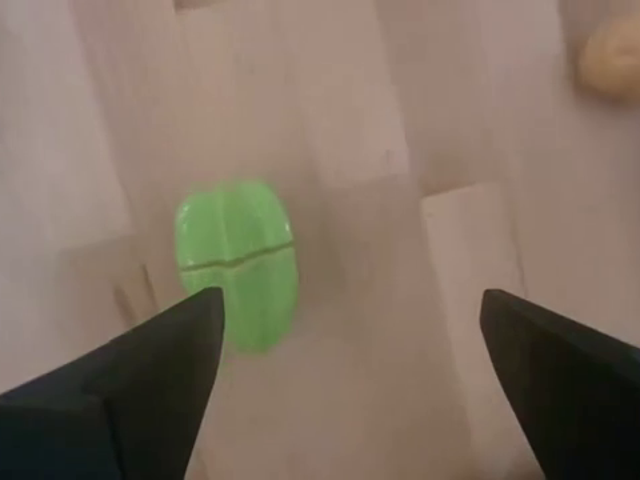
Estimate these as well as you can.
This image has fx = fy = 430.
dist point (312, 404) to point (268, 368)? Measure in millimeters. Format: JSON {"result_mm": 29}
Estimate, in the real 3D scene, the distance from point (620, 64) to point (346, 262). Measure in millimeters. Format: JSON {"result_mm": 162}
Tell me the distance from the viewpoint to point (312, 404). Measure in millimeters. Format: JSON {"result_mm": 219}
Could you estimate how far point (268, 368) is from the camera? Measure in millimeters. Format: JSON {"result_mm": 217}
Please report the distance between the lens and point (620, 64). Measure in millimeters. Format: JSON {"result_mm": 204}
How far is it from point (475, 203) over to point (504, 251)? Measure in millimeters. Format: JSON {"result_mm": 29}
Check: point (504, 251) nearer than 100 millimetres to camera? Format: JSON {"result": false}
